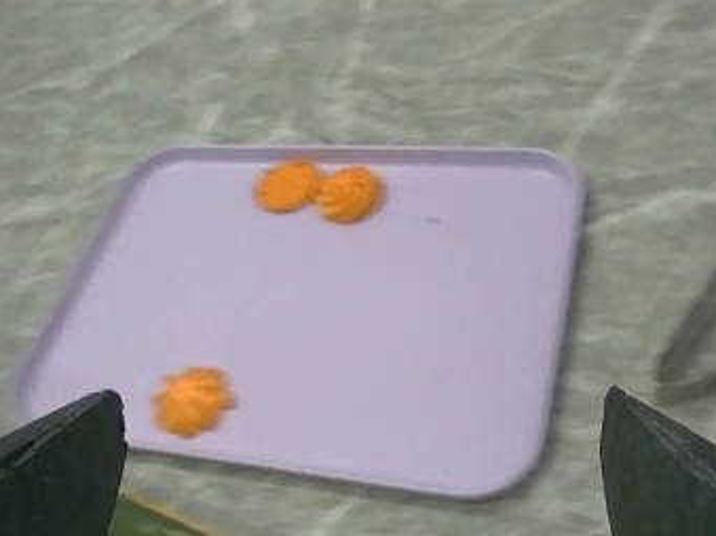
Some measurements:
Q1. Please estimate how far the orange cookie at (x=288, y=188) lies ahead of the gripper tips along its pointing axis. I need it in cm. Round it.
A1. Roughly 32 cm.

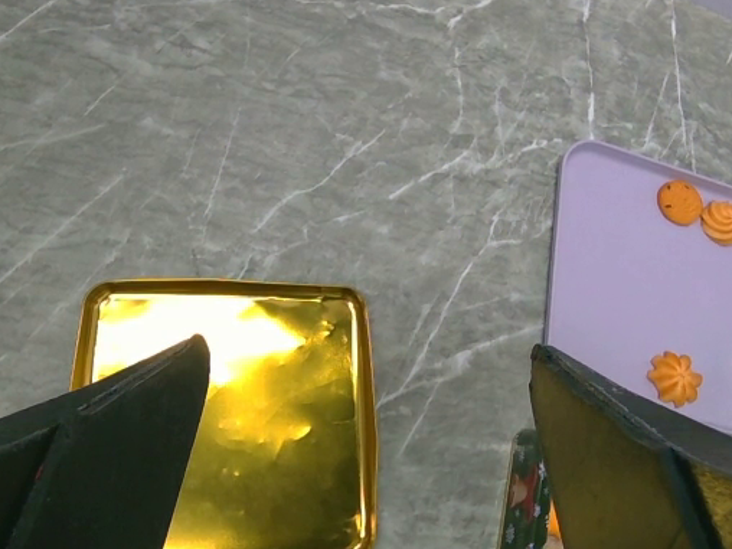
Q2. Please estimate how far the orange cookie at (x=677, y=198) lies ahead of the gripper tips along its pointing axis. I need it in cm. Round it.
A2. Roughly 29 cm.

